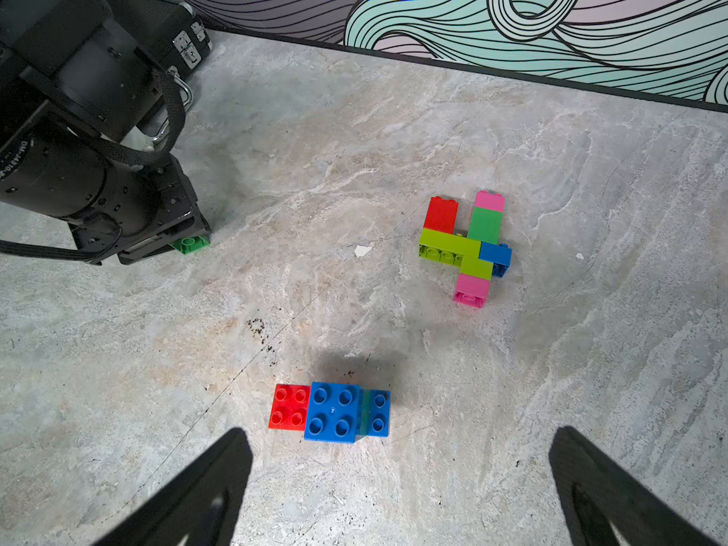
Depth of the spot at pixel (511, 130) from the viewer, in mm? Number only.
417
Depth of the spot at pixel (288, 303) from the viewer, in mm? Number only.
356
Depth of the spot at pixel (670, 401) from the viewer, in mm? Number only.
272
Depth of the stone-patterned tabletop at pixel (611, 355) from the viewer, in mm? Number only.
295
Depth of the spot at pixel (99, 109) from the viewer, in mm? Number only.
221
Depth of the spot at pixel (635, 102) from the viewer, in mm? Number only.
413
